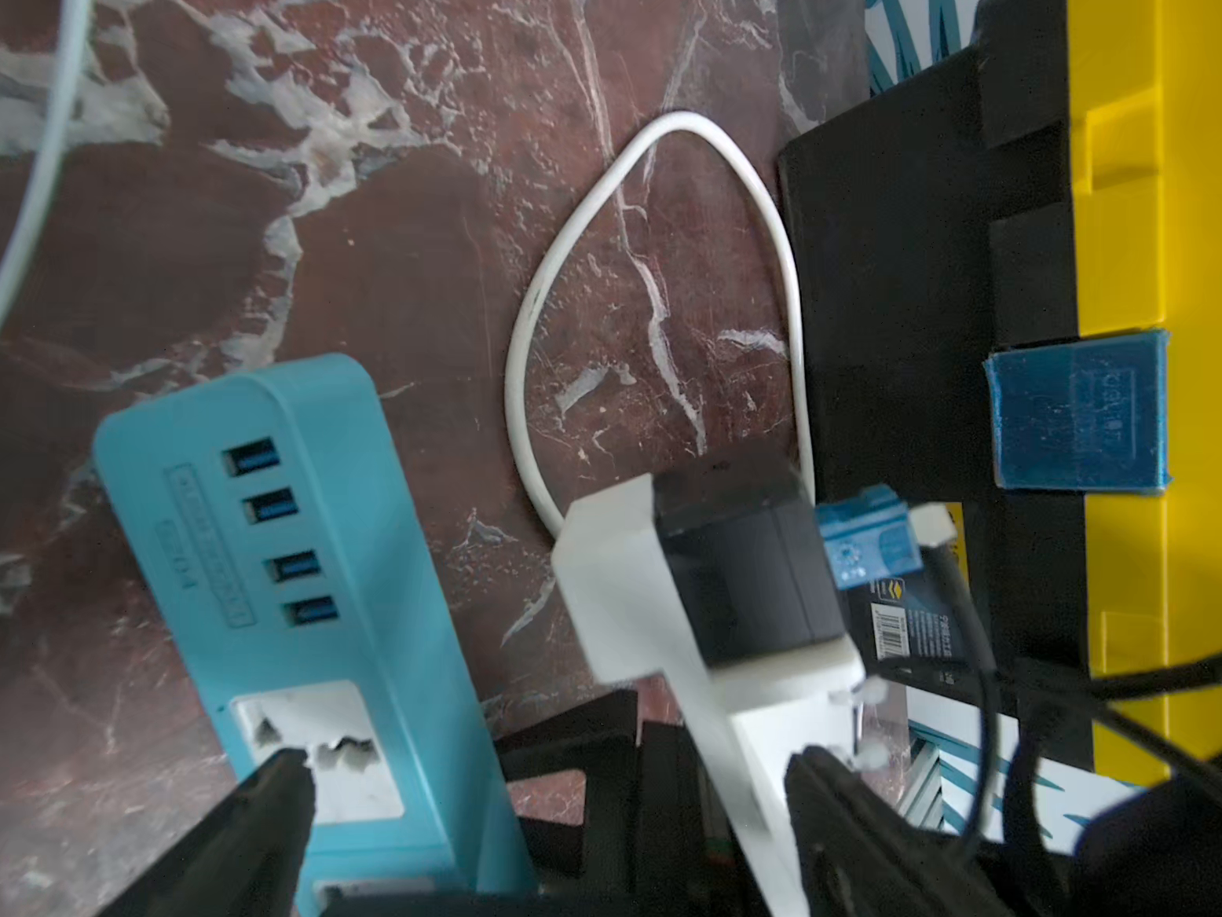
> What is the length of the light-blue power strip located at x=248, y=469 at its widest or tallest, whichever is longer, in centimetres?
10.9 centimetres.
